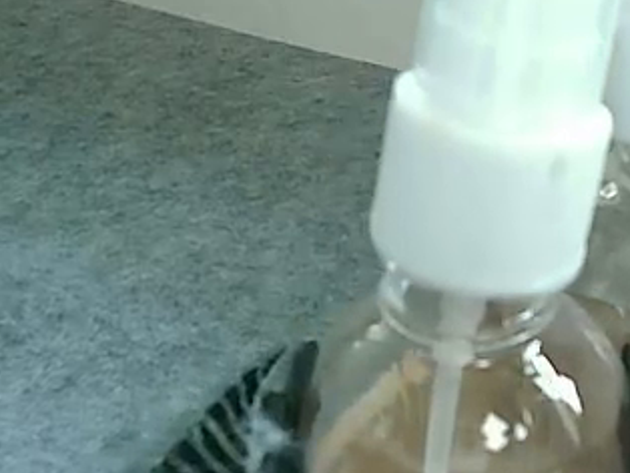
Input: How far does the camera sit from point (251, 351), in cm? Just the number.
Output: 24.4
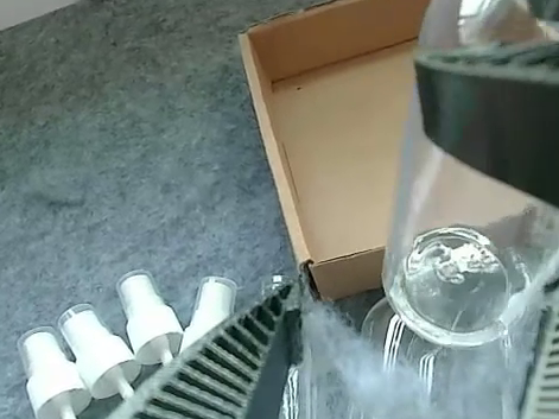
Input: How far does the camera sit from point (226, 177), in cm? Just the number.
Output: 29.8
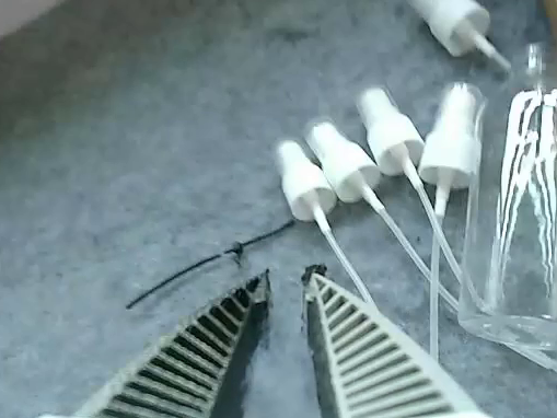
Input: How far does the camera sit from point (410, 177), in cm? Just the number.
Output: 22.0
